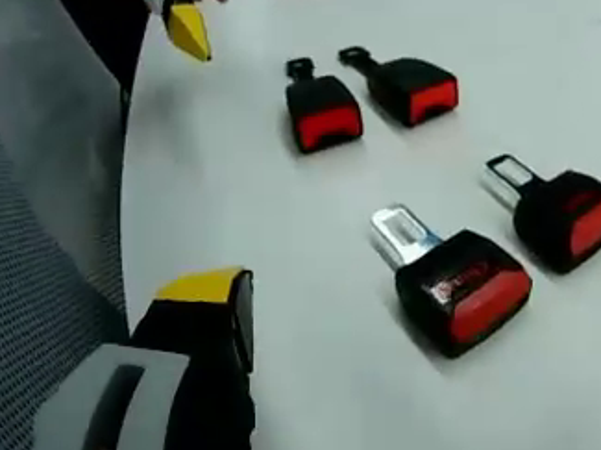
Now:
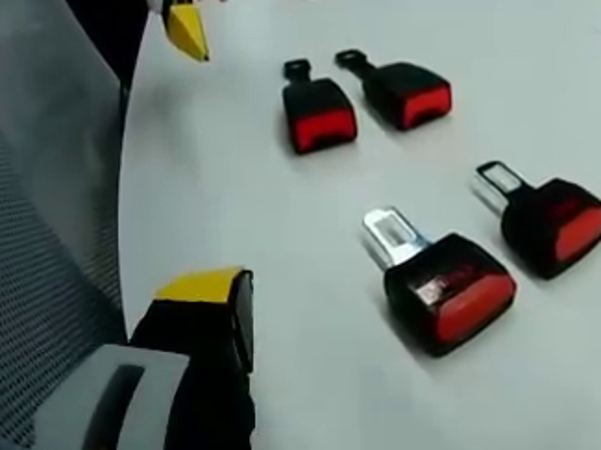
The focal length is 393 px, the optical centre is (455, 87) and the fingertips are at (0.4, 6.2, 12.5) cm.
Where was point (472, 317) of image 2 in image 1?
[487, 316]
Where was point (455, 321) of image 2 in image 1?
[470, 320]
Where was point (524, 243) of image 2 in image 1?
[537, 238]
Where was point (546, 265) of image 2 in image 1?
[561, 260]
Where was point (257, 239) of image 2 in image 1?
[262, 240]
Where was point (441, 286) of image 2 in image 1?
[455, 284]
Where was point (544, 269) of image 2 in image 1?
[559, 264]
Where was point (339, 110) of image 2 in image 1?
[344, 107]
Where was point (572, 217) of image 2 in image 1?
[587, 210]
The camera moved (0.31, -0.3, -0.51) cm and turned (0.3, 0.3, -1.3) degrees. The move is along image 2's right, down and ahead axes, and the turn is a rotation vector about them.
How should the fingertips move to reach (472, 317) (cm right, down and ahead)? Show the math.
Match in image 1: (487, 316)
Lens distortion: too large to triangulate
Depth: about 15.1 cm
Right of the camera: about 0.8 cm
Down from the camera: about 10.0 cm
From the fingertips = (right, down, depth) - fingertips = (0.8, 10.0, 15.1) - (0.4, 6.2, 12.5) = (0.4, 3.8, 2.6) cm
Between the fingers? no
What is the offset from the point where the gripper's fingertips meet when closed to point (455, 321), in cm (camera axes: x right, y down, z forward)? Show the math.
Match in image 1: (470, 320)
Lens distortion: too large to triangulate
Depth: about 14.7 cm
Right of the camera: about 0.0 cm
Down from the camera: about 10.0 cm
From the fingertips = (right, down, depth) - fingertips = (0.0, 10.0, 14.7) - (0.4, 6.2, 12.5) = (-0.4, 3.8, 2.2) cm
Between the fingers? no
